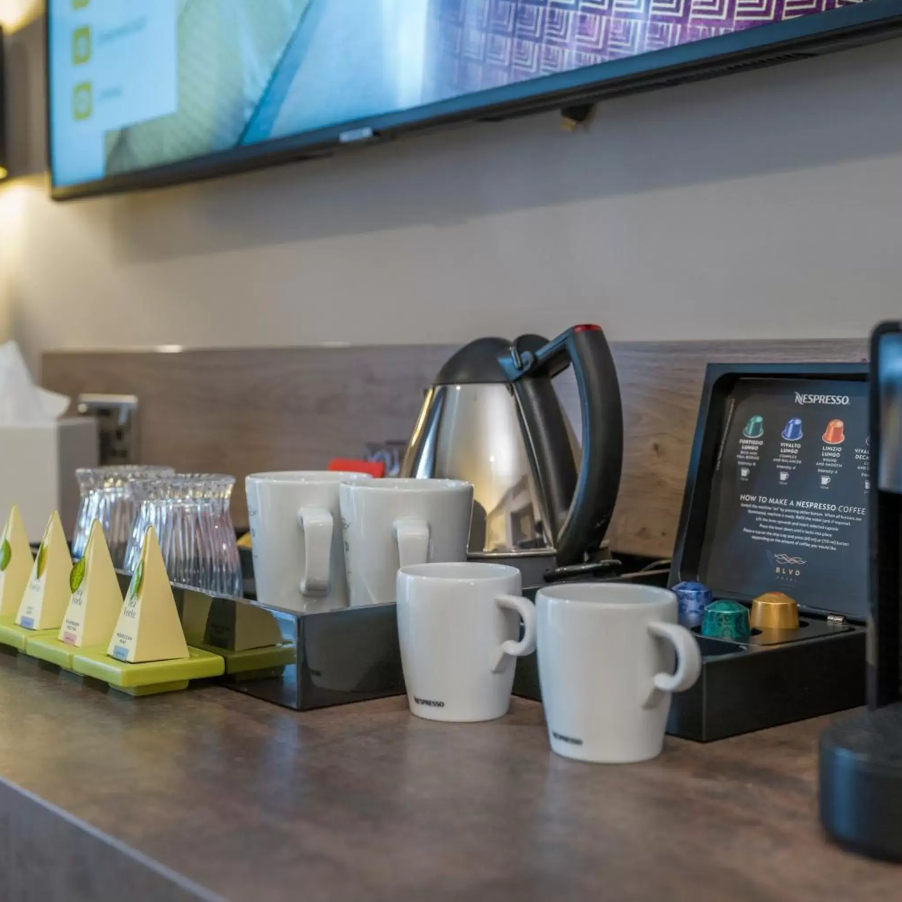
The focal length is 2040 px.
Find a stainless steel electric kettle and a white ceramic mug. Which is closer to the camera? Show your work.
Stainless steel electric kettle: at (526, 445), depth: about 144.1 cm
White ceramic mug: at (610, 668), depth: about 113.1 cm
Depths: 113.1 < 144.1
Answer: white ceramic mug
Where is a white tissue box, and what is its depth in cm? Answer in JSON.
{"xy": [1, 480], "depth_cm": 192.5}
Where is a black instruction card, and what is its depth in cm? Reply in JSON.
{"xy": [793, 493], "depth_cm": 137.5}
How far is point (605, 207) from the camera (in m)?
1.639
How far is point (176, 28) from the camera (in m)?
2.003
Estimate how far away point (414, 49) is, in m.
1.713
